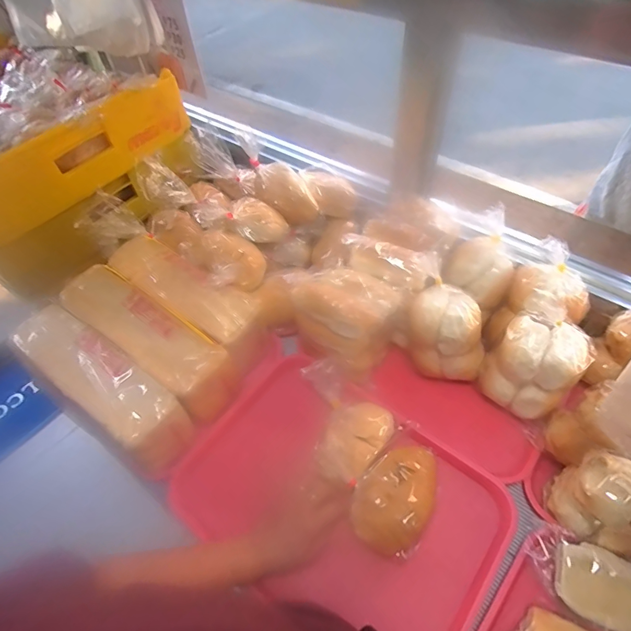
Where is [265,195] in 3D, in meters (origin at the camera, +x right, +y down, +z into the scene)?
(-0.090, -0.216, 0.721)

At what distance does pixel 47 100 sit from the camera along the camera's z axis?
0.754m

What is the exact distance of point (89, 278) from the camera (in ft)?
2.211

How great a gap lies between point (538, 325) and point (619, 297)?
0.479 feet

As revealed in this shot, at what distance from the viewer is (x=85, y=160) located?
72.3cm

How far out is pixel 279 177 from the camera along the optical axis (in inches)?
27.85

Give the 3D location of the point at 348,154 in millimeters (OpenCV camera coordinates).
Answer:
(76, -377, 934)

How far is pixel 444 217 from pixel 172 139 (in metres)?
0.577

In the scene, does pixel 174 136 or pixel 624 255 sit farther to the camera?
pixel 174 136

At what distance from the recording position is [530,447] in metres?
0.578

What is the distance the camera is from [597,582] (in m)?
0.452

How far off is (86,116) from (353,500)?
74.1cm

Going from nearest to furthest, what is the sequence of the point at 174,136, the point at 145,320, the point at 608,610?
the point at 608,610 → the point at 145,320 → the point at 174,136

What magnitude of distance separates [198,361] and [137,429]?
0.118 metres

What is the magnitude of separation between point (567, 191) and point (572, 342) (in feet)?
5.411

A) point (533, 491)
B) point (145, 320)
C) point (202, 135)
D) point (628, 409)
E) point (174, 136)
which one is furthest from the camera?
point (174, 136)

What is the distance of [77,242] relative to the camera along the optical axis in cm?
78.9

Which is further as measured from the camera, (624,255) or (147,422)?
(624,255)

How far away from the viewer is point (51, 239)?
764 mm

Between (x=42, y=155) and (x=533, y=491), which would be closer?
(x=533, y=491)

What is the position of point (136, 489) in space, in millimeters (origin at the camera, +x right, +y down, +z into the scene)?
(-661, 640, 1472)

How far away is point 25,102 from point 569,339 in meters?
0.976

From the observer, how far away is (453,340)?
570 mm
